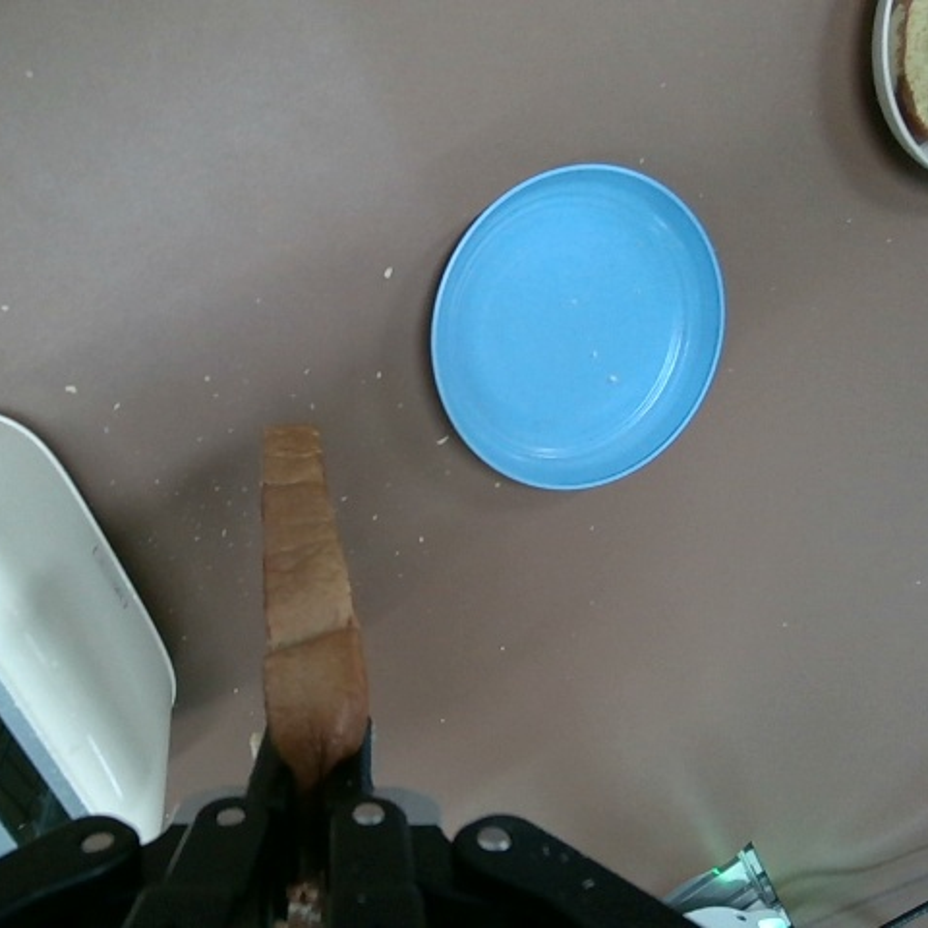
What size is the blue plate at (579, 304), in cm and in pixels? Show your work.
Physical span ≈ 19.8 cm
Edges: (578, 167), (578, 488)
Span in the image = 488 - 167 = 321 px
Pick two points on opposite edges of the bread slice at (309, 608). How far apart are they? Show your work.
Physical span ≈ 1.8 cm
Edges: (266, 609), (353, 608)
Span in the image = √((353 - 266)² + (609 - 608)²) = 87 px
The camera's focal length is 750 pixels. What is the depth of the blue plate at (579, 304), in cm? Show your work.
Distance = focal length × physical span / span in the image = 750 × 19.8 / 321 = 46.3 cm
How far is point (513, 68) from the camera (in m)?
0.436
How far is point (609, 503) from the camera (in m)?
0.526
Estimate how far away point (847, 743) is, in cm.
63.8
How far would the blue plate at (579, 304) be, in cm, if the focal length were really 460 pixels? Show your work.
Distance = focal length × physical span / span in the image = 460 × 19.8 / 321 = 28.4 cm
